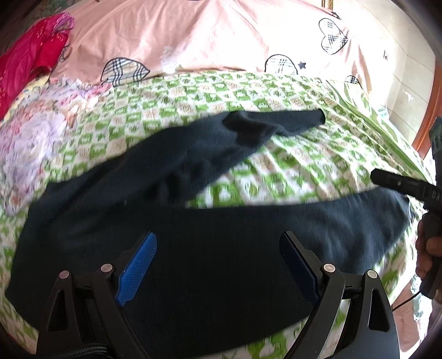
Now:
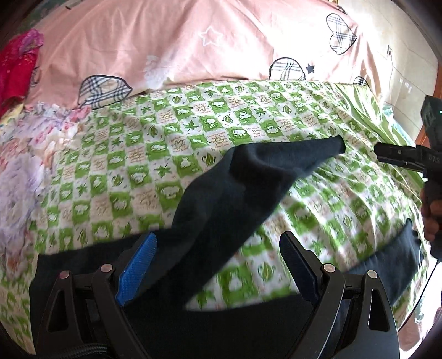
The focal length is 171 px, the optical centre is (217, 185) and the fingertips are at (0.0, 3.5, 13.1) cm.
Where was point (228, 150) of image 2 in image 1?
[224, 112]
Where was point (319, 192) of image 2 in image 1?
[301, 146]
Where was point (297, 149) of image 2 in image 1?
[281, 115]
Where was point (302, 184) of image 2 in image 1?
[285, 139]
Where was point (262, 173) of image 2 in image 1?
[251, 126]
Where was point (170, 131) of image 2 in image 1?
[179, 100]
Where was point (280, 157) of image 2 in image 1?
[266, 119]
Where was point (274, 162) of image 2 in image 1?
[261, 121]
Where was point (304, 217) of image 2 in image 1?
[286, 158]
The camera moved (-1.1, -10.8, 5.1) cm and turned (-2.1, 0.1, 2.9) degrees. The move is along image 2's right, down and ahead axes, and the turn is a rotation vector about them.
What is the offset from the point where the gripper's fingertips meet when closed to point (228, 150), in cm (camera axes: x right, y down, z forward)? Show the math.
Same point in image 1: (224, 112)
Lens distortion: too large to triangulate
Estimated depth: about 27.3 cm
Right of the camera = (x - centre x) * depth / focal length = (228 - 217) * 27.3 / 171 = 1.8 cm
Down from the camera = (y - centre y) * depth / focal length = (150 - 185) * 27.3 / 171 = -5.6 cm
From the fingertips = (right, down, depth) - fingertips = (1.8, -5.6, 27.3) - (0.0, 3.5, 13.1) = (1.8, -9.1, 14.2) cm
Would closing now pinch that exact spot? no
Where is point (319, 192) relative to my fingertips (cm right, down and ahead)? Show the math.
Same point in image 1: (301, 146)
Lens distortion: too large to triangulate
Estimated depth: about 24.7 cm
Right of the camera: about 17.1 cm
Down from the camera: about 1.2 cm
From the fingertips = (right, down, depth) - fingertips = (17.1, 1.2, 24.7) - (0.0, 3.5, 13.1) = (17.1, -2.3, 11.6) cm
Would closing now pinch that exact spot? no
